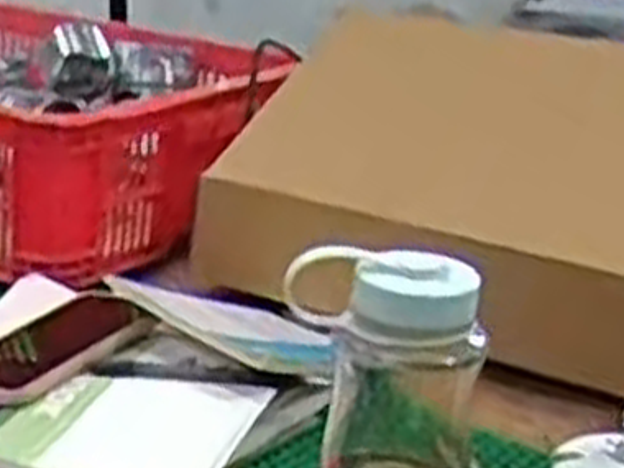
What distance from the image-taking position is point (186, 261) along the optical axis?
41.37 inches

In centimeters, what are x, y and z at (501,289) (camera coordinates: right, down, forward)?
(13.2, 4.0, 93.7)

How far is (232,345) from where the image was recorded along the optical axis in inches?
32.27

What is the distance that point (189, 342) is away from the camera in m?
0.822

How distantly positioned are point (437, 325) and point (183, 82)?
0.674 meters

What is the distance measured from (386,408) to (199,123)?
523 millimetres

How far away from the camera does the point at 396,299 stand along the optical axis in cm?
61.4

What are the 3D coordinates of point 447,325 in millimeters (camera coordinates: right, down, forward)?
(63, 43, 619)

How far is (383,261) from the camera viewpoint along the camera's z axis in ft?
2.019

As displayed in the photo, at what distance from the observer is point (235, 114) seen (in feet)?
3.592

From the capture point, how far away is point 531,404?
2.928 ft

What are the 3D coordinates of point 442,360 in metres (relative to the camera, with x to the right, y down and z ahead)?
(0.062, 0.061, 0.633)

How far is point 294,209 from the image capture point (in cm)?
97.7

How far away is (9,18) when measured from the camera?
140.5cm

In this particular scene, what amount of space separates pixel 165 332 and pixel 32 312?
11.1cm

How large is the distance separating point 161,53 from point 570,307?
1.636ft
